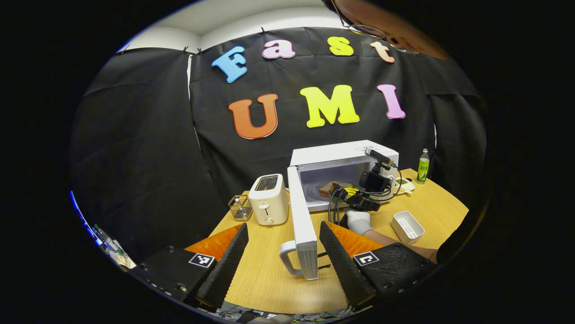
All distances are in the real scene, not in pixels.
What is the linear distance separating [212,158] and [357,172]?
83.0cm

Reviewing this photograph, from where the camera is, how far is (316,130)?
0.82m

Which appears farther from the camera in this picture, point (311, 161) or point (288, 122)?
point (288, 122)

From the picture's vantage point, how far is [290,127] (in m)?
0.81

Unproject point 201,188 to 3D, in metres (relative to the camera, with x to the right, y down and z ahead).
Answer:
(-0.517, 0.168, 0.762)

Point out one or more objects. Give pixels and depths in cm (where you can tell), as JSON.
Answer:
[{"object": "white box-shaped microwave oven", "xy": [343, 173]}, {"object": "white rectangular tray", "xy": [407, 226]}, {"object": "green bottle", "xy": [423, 167]}, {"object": "cream two-slot toaster", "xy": [268, 199], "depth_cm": 46.9}, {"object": "small wire mesh basket", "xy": [240, 207]}, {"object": "light wooden counter", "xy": [269, 279]}]

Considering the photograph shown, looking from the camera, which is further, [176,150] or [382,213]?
[176,150]

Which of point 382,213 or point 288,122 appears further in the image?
point 288,122

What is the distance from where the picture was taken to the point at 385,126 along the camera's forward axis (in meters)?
0.75

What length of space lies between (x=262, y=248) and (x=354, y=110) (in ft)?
3.08

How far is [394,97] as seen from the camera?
669 millimetres

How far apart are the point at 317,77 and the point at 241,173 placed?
0.85 meters

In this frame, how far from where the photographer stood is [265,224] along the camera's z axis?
1.672 ft

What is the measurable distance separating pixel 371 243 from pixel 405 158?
103.6 centimetres

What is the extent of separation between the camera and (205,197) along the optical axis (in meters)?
0.78

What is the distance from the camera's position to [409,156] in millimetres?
750

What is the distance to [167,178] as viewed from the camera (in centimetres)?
56.0

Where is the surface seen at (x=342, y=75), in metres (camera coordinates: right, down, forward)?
(0.365, -0.643, 0.704)
